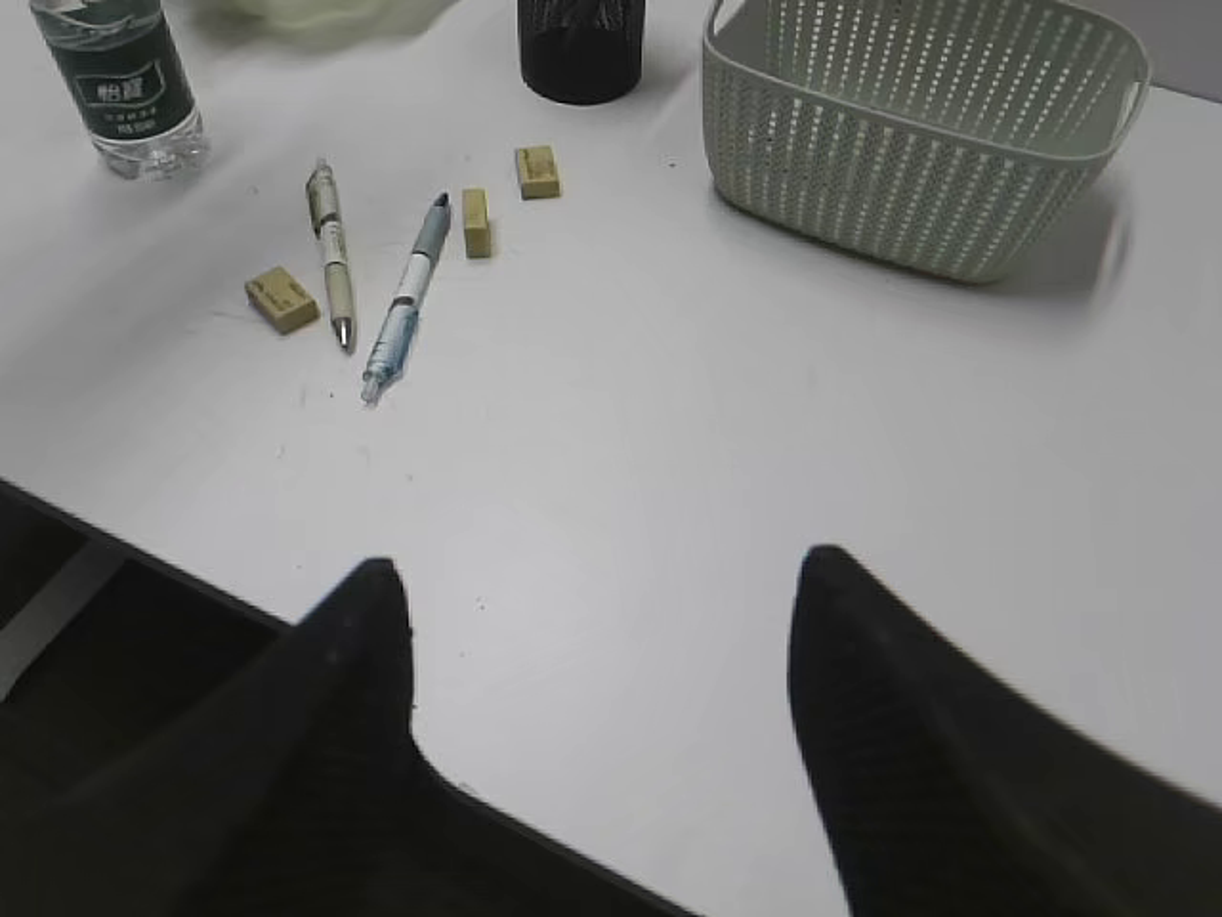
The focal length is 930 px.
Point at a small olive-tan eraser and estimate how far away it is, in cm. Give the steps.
Position in the image: (478, 234)
Endpoints: (472, 188), (479, 256)
Size in pixels = √((479 - 472)² + (256 - 188)²) = 68 px
Real size ≈ 3.7 cm
Depth = focal length · real size / size in pixels = 930 · 3.7 / 68 = 50.6 cm
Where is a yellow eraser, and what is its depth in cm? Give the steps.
Position in the image: (273, 291)
Endpoints: (259, 277), (306, 324)
Size in pixels = √((306 - 259)² + (324 - 277)²) = 66 px
Real size ≈ 3.4 cm
Depth = focal length · real size / size in pixels = 930 · 3.4 / 66 = 47.9 cm
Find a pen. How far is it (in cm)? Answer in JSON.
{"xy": [388, 358], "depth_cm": 43.8}
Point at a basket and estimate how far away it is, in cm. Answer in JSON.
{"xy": [923, 134], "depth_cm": 42.1}
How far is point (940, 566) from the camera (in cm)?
38.2
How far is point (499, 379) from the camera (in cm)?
43.9
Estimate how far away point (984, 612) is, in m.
0.370
